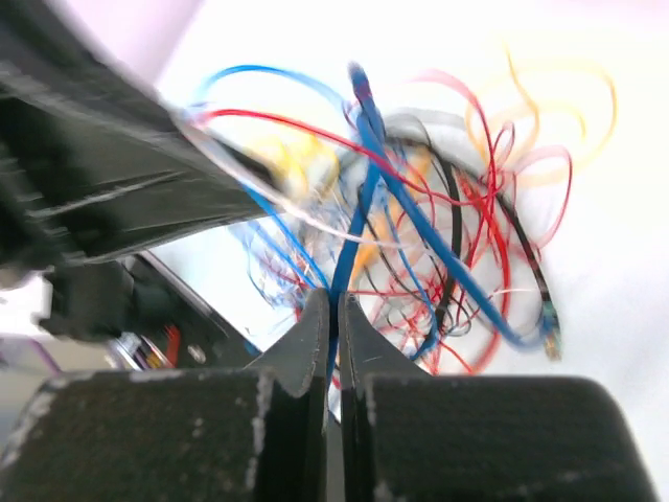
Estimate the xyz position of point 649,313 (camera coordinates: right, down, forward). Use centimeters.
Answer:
(23.9, 4.6, 31.1)

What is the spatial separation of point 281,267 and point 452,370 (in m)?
0.212

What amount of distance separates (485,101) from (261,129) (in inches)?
10.66

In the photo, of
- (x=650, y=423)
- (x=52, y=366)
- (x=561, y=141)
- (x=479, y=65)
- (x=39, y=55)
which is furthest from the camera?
(x=52, y=366)

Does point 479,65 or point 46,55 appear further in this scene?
point 479,65

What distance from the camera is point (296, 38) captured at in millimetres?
533

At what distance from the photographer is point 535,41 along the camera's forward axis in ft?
1.300

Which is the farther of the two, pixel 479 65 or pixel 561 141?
pixel 479 65

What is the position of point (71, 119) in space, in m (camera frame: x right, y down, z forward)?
(-0.087, -0.043, 0.131)

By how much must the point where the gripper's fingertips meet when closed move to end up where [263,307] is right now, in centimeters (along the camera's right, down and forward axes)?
(-8.3, 4.4, 30.9)

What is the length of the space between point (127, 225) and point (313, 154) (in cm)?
34.2

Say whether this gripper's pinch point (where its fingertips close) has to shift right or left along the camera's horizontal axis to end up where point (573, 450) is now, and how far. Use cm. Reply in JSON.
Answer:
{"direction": "right", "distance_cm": 1.8}

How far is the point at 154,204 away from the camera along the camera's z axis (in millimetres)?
151

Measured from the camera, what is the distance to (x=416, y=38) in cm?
45.5

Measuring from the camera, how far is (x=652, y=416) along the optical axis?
0.973 feet

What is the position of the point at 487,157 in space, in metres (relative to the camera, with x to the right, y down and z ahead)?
(0.142, -0.092, 0.390)

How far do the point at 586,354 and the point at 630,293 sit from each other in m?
0.059

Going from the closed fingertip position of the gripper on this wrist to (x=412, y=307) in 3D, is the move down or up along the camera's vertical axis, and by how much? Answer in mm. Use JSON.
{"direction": "down", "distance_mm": 34}

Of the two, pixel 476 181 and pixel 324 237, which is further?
pixel 324 237

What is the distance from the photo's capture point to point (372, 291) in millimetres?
404

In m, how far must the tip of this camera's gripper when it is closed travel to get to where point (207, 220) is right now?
0.057

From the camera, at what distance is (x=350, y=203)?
0.439 metres

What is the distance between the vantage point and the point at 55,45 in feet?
0.441

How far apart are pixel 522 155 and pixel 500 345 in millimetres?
175

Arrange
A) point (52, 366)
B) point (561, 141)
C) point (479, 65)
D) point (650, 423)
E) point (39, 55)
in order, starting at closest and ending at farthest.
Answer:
1. point (39, 55)
2. point (650, 423)
3. point (561, 141)
4. point (479, 65)
5. point (52, 366)

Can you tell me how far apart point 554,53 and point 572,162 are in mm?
114

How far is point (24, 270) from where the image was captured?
0.152 metres
